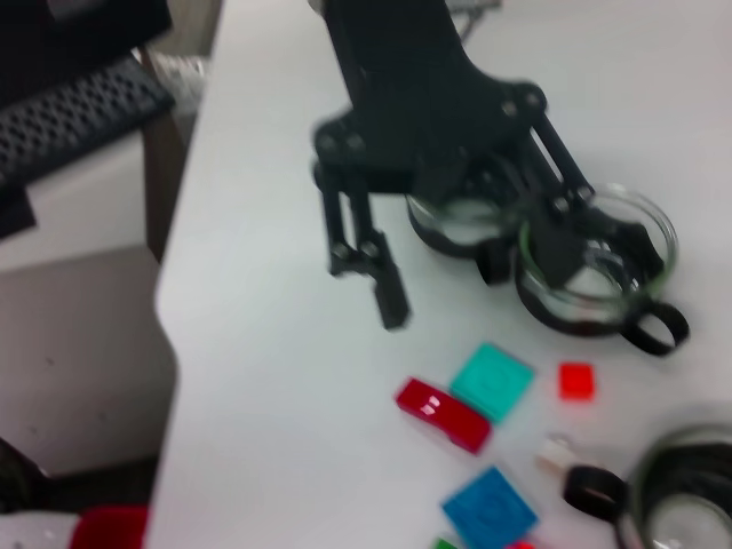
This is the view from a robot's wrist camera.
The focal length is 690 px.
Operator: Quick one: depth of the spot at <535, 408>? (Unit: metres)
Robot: roughly 0.347 m
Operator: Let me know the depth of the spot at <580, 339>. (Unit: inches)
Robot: roughly 14.4 in
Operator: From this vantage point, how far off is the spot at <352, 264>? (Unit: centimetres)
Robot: roughly 25.9 cm
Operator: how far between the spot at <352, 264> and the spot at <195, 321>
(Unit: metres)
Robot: roughly 0.171 m
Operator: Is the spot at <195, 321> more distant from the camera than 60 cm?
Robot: no
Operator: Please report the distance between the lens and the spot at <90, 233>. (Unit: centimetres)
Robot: roughly 71.3 cm
